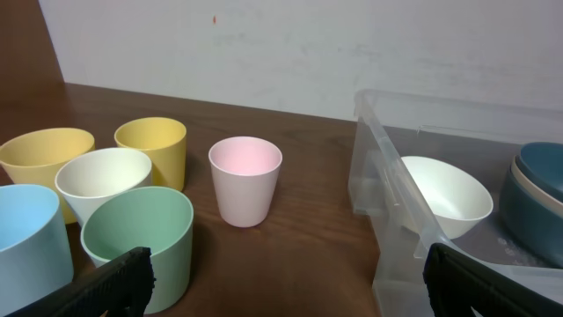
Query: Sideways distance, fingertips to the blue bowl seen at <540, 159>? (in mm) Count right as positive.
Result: 300
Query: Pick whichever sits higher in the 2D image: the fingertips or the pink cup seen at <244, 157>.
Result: The pink cup seen at <244, 157>
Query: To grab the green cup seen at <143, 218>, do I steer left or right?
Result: left
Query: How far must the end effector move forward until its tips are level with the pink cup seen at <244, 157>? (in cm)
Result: 23.7
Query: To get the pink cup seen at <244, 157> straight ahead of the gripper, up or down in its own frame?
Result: down
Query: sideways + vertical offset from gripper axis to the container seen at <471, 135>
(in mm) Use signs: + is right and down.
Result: (251, 65)
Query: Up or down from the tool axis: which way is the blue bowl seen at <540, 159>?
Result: down
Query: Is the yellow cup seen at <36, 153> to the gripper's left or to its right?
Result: left
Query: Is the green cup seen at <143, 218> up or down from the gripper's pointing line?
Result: down
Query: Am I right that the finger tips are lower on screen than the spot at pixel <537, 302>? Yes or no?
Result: No
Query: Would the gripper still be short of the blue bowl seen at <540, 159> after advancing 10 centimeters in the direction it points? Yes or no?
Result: Yes
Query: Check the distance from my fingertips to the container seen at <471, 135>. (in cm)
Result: 38.3
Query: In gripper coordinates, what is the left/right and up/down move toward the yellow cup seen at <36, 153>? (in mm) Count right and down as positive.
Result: (-264, 56)
